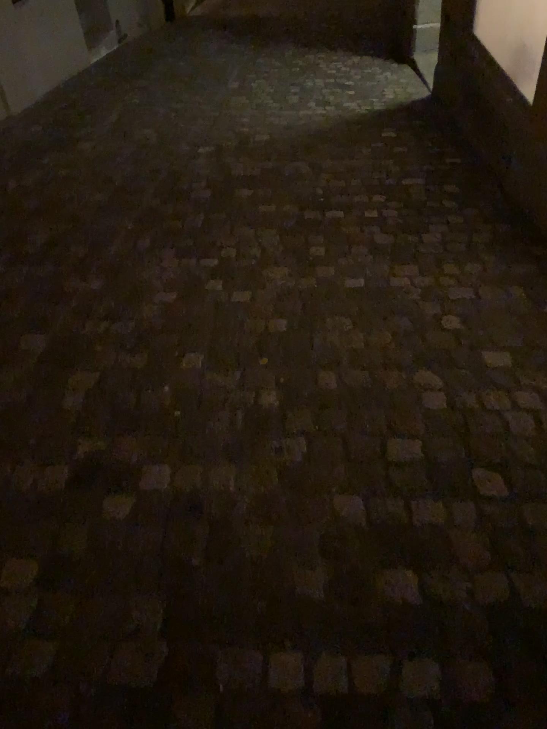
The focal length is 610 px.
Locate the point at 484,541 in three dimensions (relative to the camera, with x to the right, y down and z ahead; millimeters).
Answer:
(490, 426, 1402)

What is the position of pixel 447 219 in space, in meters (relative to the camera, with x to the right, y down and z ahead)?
(0.81, -0.64, 2.83)

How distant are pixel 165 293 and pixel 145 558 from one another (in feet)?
4.08

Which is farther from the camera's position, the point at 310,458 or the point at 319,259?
the point at 319,259

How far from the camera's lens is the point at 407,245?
263cm

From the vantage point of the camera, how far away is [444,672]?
3.82 feet

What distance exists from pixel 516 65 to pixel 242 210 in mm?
1479

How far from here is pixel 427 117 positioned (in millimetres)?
4211

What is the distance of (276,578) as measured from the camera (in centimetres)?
136

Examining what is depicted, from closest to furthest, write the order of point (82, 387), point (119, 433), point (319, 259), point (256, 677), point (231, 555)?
point (256, 677) < point (231, 555) < point (119, 433) < point (82, 387) < point (319, 259)

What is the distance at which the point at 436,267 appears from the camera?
2451mm

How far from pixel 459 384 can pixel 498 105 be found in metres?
1.89

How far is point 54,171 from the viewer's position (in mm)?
3582

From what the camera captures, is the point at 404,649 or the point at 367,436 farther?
the point at 367,436

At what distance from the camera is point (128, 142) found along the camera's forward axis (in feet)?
13.1

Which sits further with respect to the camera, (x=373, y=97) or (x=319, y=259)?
(x=373, y=97)

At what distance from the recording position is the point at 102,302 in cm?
239

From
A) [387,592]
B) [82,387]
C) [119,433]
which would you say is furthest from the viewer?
[82,387]

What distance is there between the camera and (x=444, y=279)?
238cm

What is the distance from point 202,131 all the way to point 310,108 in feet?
2.97

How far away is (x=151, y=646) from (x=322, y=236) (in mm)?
1947

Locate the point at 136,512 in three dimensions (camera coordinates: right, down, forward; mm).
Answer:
(-343, 394, 1535)

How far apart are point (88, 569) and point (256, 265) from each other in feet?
4.93
